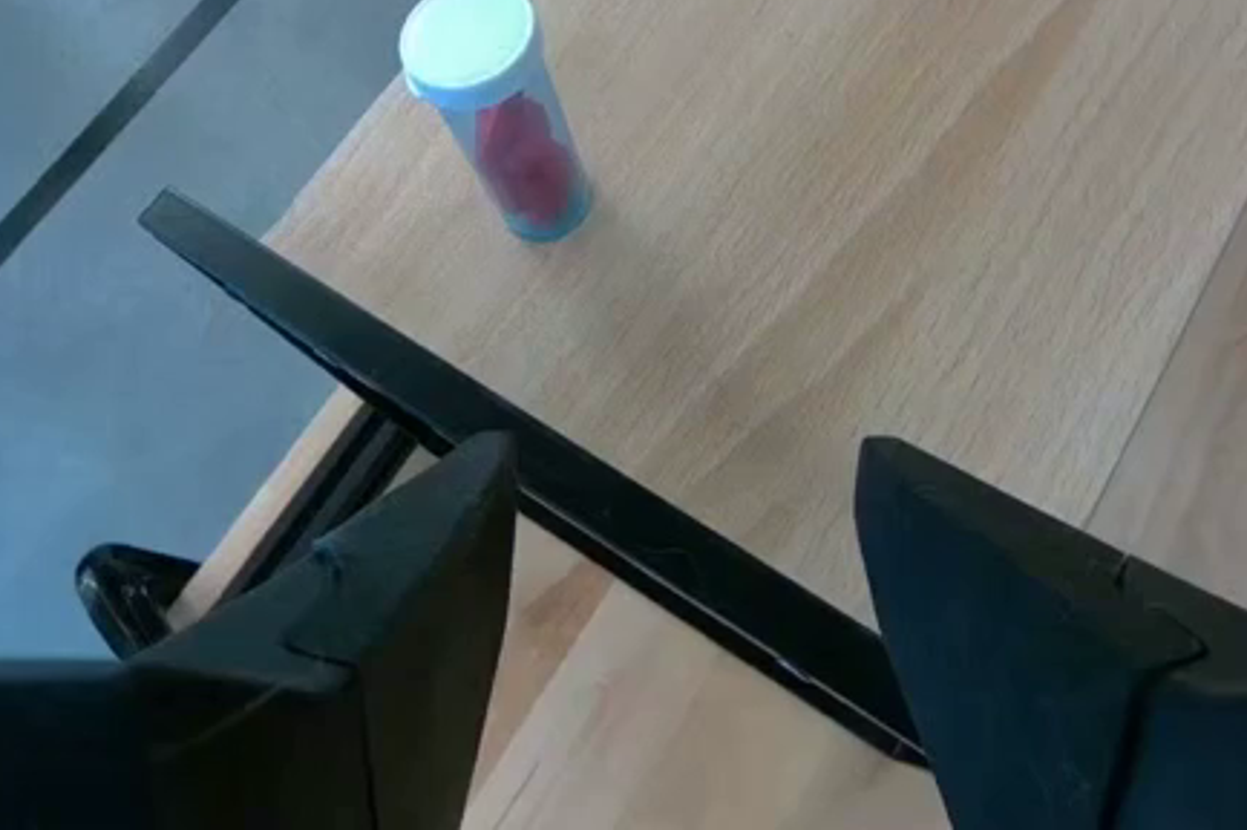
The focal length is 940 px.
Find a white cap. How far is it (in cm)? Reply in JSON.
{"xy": [470, 47], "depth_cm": 16.9}
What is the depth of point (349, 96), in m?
1.534
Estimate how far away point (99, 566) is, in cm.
33.5
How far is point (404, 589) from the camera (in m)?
0.067
